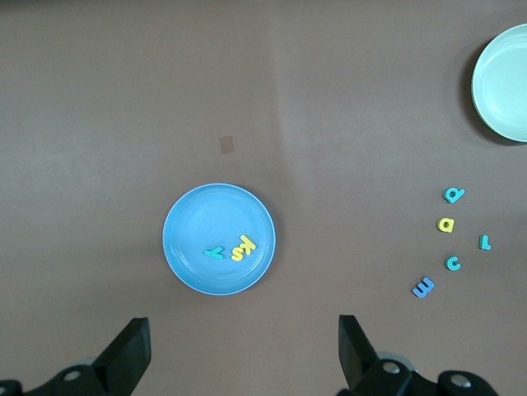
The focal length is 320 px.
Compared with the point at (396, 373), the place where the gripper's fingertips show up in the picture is higher.
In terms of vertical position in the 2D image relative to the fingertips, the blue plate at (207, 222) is further up.
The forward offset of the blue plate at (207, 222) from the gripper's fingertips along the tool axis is 16.2 inches.
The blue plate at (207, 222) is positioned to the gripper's left.
